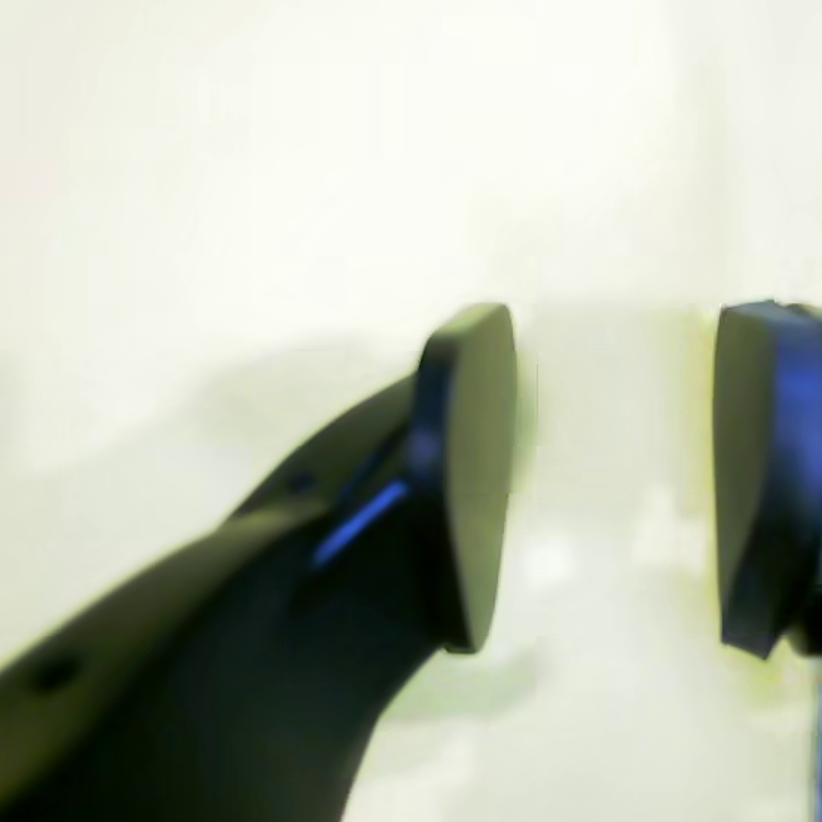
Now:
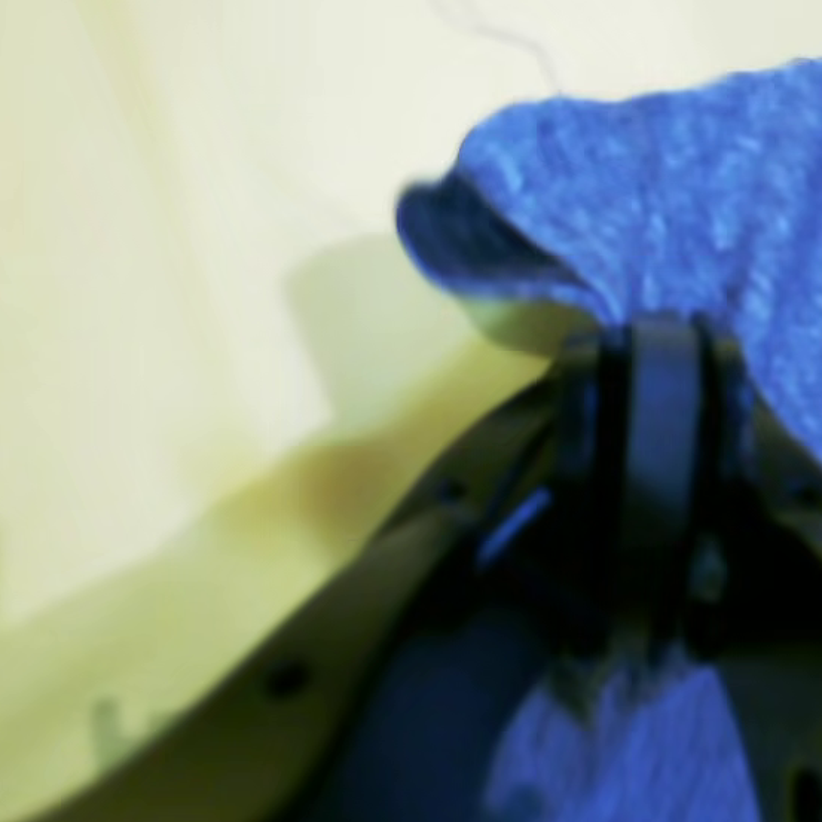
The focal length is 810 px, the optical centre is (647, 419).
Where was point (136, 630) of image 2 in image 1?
[645, 441]
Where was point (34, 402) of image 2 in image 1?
[604, 242]
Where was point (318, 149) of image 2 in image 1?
out of view
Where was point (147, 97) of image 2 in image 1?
out of view
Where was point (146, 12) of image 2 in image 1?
out of view
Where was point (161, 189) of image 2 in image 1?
[714, 73]
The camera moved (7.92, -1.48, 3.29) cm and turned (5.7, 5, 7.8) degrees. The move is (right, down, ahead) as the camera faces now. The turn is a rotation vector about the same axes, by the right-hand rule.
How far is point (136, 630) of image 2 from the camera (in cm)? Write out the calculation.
In image 1: (645, 441)
Lens distortion: small
With the camera's turn undone = (645, 441) rotated by (-5.7, -5, -7.8) degrees = (583, 527)
Disparity in x = 583 - 136 = 447 px
Pixels from centre = 583 - 647 = -64 px
Depth = (focal length · move right - pixels from centre · move ahead) / disparity = (810 · 7.92 - (-64) · 3.29) / 447 = (6415.2 - (-210.56)) / 447 = 6625.76 / 447 = 14.8 cm
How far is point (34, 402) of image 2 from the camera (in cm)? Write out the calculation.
In image 1: (604, 242)
Lens distortion: small
With the camera's turn undone = (604, 242) rotated by (-5.7, -5, -7.8) degrees = (516, 336)
Disparity in x = 516 - 34 = 482 px
Pixels from centre = 516 - 647 = -131 px
Depth = (focal length · move right - pixels from centre · move ahead) / disparity = (810 · 7.92 - (-131) · 3.29) / 482 = (6415.2 - (-430.99)) / 482 = 6846.19 / 482 = 14.2 cm
